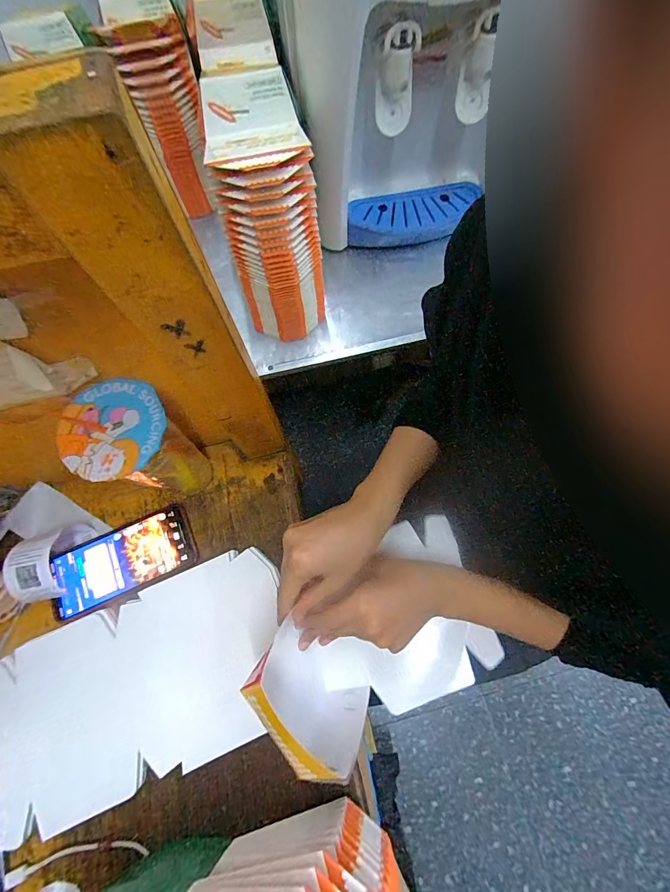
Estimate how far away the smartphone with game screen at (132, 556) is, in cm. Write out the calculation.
Edges: (52, 601), (193, 540)
Actual size: about 18.2 cm
Size in the image = sqrt((193 - 52)^2 + (601 - 540)^2) = 154 px
Focal length: about 380 px
Distance = focal length * actual size / size in the image = 380 * 18.2 / 154 = 44.9 cm
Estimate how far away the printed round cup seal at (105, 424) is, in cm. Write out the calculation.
Edges: (56, 428), (167, 428)
Actual size: about 9.4 cm
Size in the image = 167 - 56 = 111 px
Distance = focal length * actual size / size in the image = 380 * 9.4 / 111 = 32.2 cm
